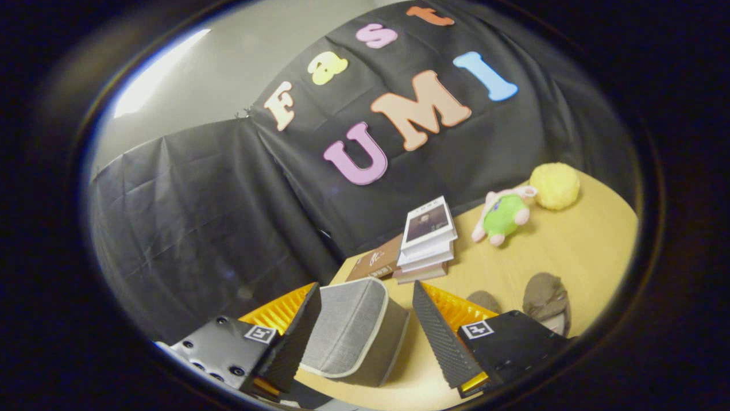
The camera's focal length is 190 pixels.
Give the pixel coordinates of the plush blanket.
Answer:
This photo doesn't show any plush blanket.
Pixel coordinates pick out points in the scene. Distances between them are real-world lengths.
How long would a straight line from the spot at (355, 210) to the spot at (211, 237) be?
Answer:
Around 788 millimeters, point to point.
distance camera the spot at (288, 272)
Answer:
Its depth is about 837 millimeters.
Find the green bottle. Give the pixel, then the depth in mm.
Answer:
This photo doesn't show any green bottle.
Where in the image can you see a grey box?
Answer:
(355, 331)
